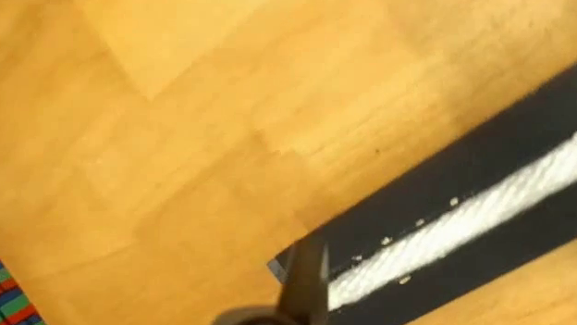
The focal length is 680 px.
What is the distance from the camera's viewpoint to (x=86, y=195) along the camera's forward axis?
1.681 ft

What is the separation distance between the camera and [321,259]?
0.146m

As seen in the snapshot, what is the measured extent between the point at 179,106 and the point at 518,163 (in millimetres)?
232

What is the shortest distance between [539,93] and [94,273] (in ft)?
1.218

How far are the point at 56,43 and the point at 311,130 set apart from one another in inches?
7.46

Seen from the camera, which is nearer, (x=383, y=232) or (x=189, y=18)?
(x=383, y=232)

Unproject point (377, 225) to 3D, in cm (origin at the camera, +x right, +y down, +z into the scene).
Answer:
(4.5, 3.2, 34.0)

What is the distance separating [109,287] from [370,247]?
258mm

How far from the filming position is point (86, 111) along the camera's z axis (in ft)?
1.601

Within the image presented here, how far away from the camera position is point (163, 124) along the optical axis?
1.510 ft

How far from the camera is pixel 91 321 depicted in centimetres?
55.1

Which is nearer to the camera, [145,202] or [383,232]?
[383,232]

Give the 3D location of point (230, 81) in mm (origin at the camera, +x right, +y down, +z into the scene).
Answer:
(-34, -49, 426)

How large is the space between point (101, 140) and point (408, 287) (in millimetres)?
250

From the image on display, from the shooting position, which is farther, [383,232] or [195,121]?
[195,121]

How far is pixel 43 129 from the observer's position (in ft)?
1.678

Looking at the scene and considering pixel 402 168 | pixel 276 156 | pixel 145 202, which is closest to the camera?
pixel 402 168

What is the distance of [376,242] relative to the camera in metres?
0.343

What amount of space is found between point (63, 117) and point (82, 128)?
0.017m

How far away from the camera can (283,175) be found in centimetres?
42.8

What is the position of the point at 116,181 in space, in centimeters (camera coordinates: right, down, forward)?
(-11.7, 1.3, 49.4)

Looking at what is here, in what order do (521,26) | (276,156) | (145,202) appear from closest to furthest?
(521,26) → (276,156) → (145,202)

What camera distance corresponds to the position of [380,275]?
350 millimetres
